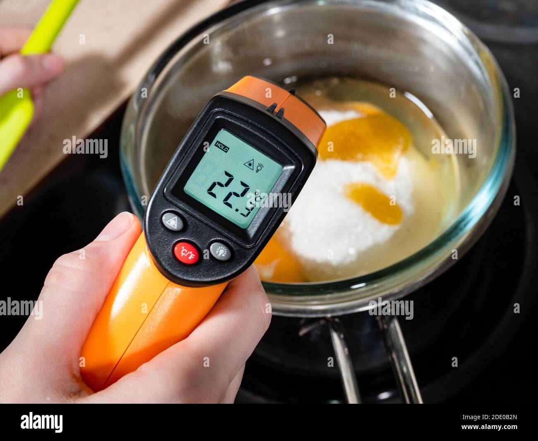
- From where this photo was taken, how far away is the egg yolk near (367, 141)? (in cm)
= 39
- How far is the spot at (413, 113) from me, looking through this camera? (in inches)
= 16
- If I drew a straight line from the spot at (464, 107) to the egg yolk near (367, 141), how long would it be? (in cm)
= 5
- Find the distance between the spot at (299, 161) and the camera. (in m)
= 0.28
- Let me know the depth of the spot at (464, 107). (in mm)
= 391
